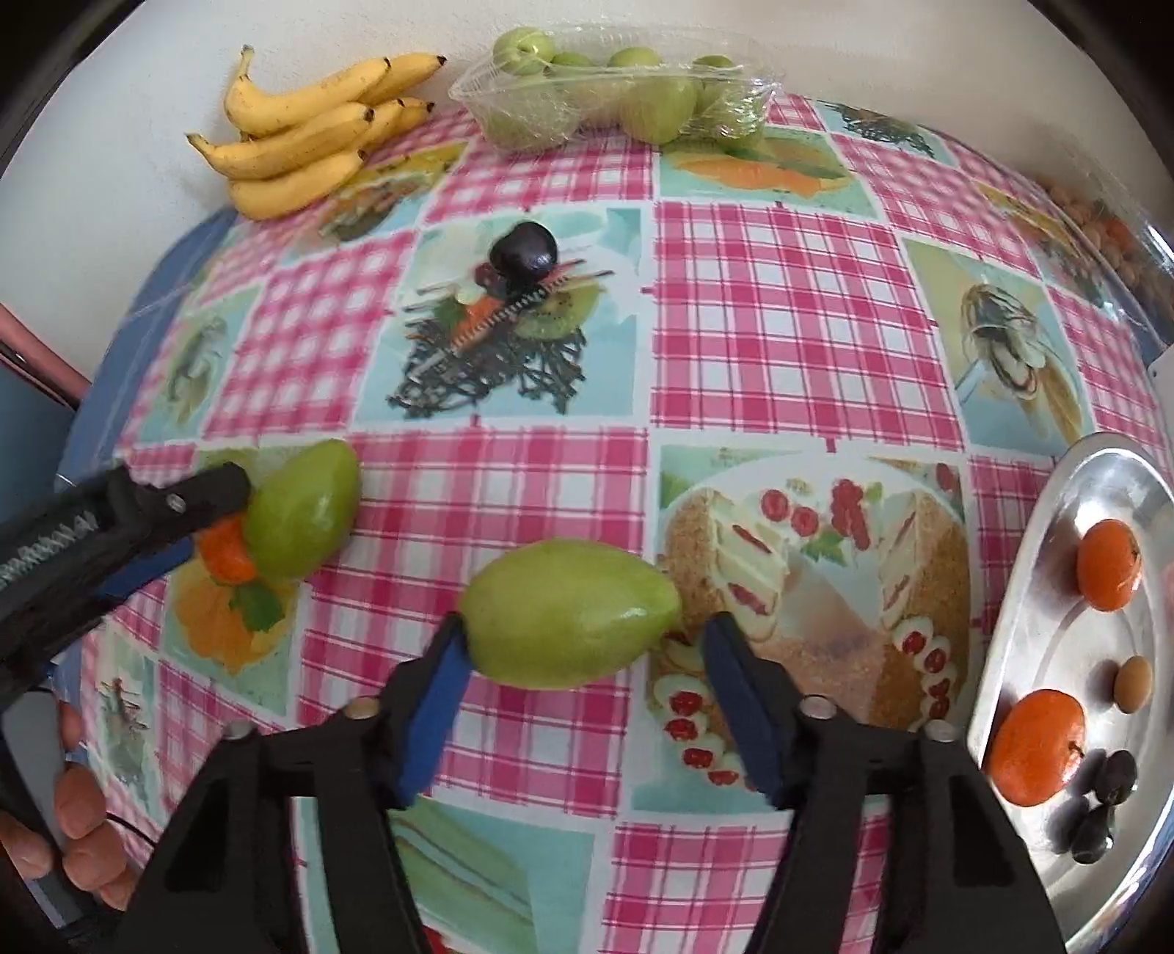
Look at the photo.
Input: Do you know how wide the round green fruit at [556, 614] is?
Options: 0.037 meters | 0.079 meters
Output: 0.037 meters
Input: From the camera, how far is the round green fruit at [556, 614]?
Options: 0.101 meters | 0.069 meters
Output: 0.101 meters
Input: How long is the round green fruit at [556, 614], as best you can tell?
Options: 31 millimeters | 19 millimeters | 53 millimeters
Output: 53 millimeters
